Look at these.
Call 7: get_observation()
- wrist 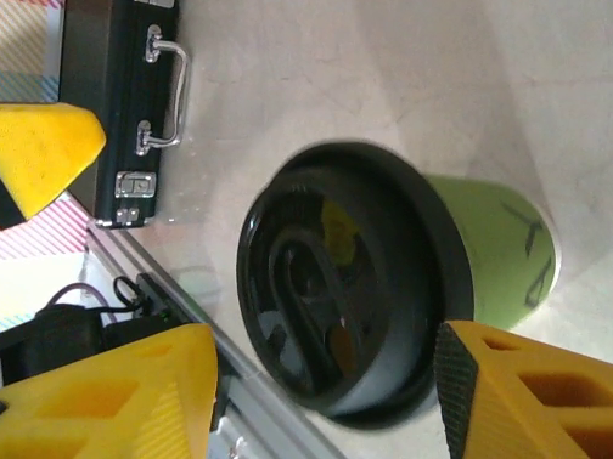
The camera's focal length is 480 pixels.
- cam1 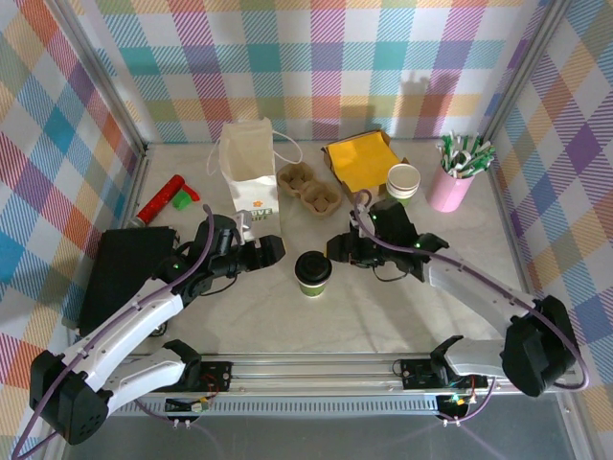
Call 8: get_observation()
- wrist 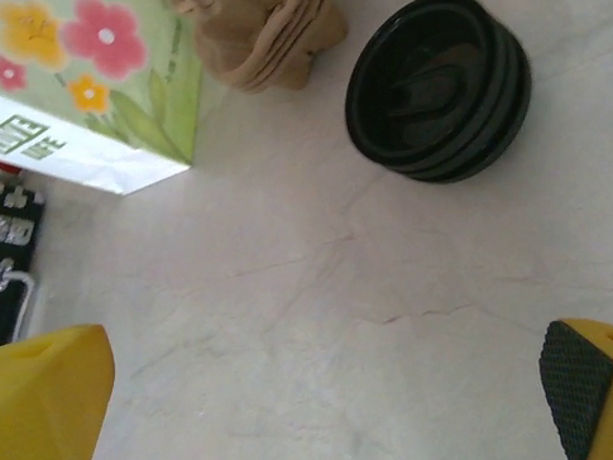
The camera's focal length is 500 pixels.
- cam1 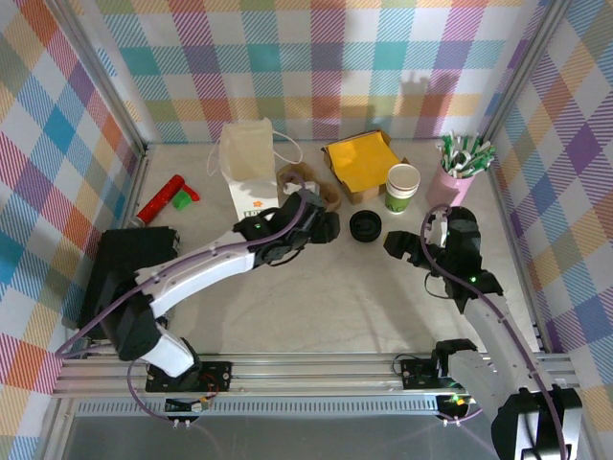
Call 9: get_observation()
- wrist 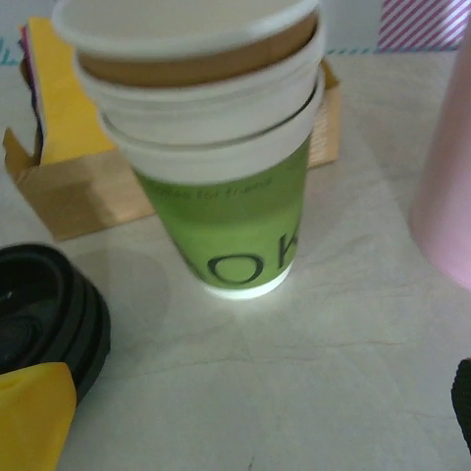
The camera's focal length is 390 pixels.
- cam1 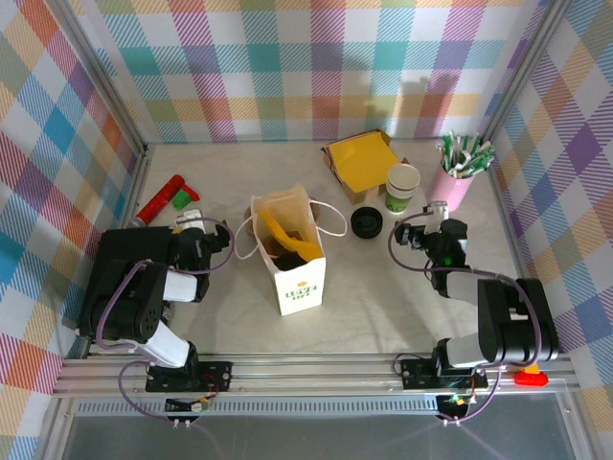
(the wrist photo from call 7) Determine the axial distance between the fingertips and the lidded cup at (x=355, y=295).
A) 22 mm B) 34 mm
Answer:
B
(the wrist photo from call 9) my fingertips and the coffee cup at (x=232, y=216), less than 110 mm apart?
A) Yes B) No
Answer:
A
